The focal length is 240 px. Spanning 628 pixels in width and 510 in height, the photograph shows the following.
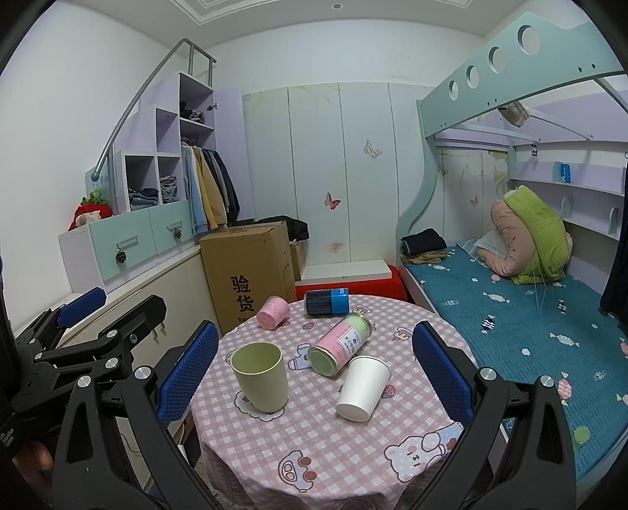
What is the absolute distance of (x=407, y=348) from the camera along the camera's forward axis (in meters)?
0.439

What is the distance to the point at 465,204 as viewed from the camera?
1.698 metres

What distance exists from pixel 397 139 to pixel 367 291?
3.838 feet

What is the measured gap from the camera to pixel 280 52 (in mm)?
1482

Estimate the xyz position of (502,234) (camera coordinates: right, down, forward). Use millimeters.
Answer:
(1253, -140, 1247)

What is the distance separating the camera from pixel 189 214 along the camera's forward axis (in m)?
1.315

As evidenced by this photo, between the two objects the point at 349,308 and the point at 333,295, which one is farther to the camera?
the point at 349,308

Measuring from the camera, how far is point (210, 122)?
1600 mm

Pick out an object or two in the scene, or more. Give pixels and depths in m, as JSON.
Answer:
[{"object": "white paper cup", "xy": [363, 387], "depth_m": 0.301}]

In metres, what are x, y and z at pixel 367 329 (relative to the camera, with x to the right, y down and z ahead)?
(0.109, 0.149, 0.462)

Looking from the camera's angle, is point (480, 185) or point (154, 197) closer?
point (154, 197)

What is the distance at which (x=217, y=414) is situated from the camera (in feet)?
1.046

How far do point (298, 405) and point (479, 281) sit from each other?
134.4 cm

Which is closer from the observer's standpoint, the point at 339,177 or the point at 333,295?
the point at 333,295

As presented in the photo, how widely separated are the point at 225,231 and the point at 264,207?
0.550m

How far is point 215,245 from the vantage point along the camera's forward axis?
1217 millimetres

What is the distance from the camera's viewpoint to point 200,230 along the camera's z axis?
134.4cm

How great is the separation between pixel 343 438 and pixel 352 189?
67.32 inches
